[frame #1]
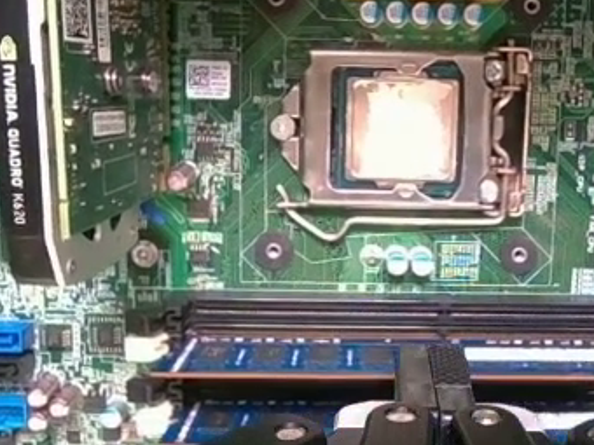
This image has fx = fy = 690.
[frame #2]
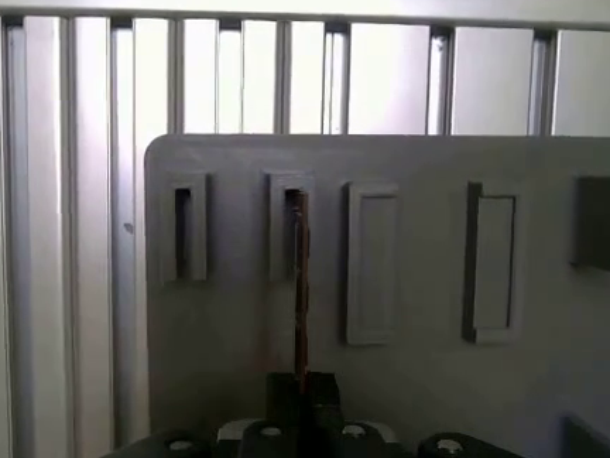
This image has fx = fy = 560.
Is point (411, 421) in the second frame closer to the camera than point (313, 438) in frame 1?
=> No
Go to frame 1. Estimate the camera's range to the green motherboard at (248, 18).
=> About 201 mm
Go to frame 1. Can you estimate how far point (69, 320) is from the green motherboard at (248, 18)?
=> About 108 mm
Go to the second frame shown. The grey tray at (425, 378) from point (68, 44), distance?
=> About 183 mm
